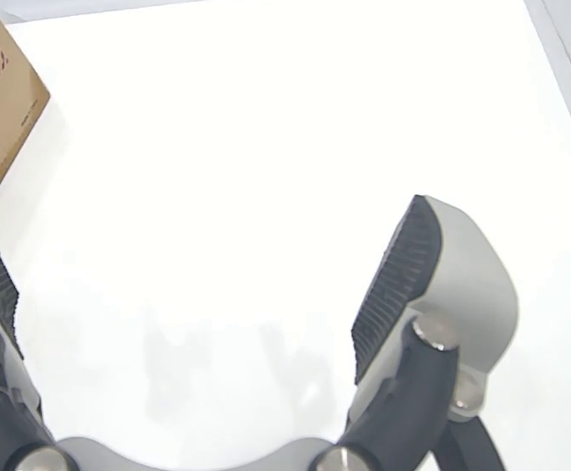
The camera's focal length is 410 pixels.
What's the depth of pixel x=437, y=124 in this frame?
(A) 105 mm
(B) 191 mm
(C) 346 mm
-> (C) 346 mm
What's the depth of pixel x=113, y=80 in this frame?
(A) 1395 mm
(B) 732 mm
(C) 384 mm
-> (C) 384 mm
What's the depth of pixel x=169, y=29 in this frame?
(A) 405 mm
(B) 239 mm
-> (A) 405 mm
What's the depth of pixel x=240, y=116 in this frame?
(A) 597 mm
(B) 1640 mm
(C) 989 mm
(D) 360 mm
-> (D) 360 mm
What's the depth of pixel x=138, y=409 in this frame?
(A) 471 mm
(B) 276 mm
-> (B) 276 mm
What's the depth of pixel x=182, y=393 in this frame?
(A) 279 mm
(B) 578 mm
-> (A) 279 mm
